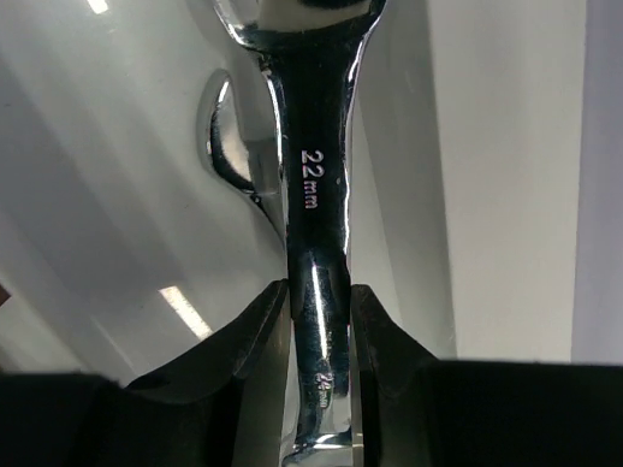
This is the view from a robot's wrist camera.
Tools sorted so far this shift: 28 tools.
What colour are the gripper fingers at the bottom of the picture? Black
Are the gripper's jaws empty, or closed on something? Closed on something
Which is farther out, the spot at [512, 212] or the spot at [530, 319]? the spot at [530, 319]
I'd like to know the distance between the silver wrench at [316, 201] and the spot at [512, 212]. ~0.143 meters
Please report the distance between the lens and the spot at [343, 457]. ~0.158 meters
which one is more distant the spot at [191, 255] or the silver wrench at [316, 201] the spot at [191, 255]
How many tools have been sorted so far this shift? 28 tools
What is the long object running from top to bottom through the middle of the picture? It is a shiny metal wrench.
